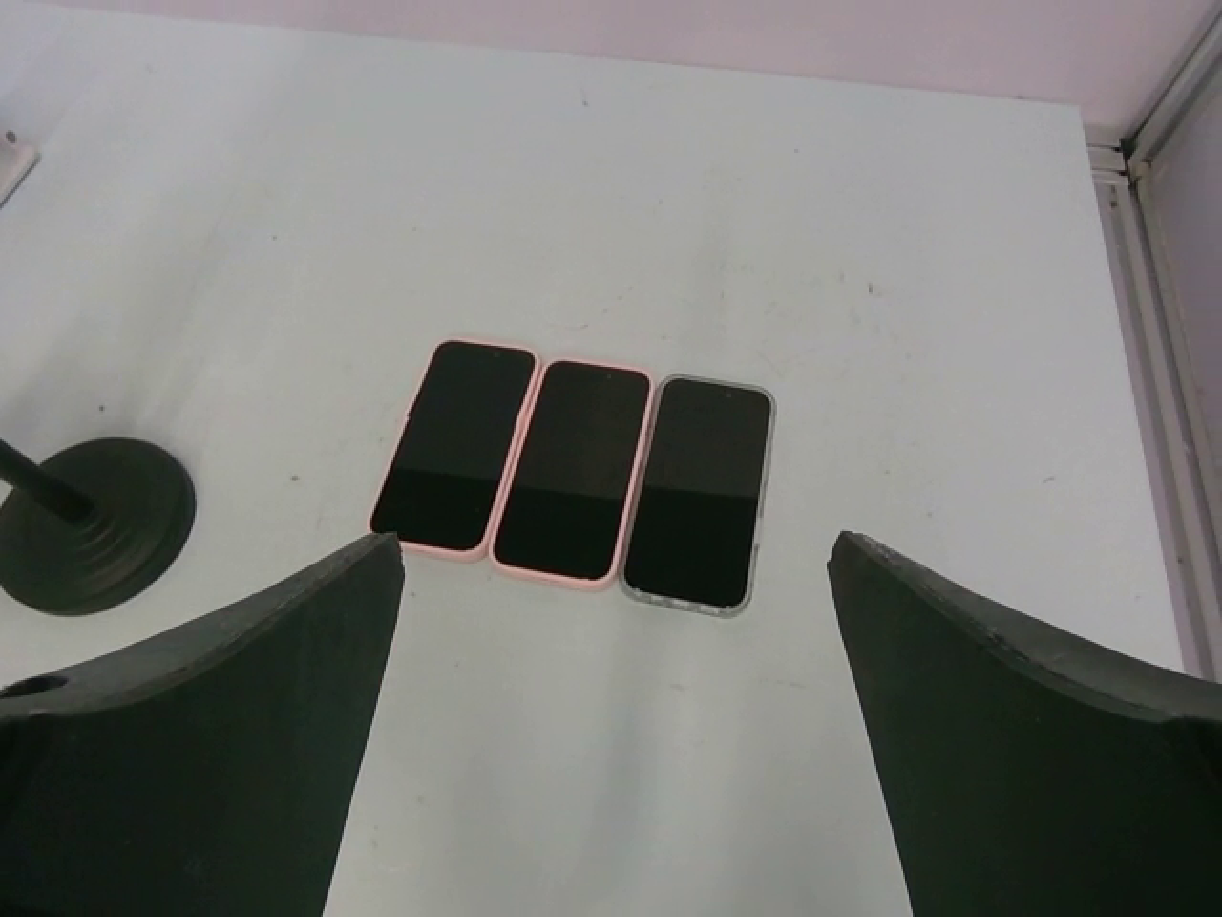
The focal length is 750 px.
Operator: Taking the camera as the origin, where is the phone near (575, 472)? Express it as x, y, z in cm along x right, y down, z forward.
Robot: (-2.7, 0.5, 45.6)
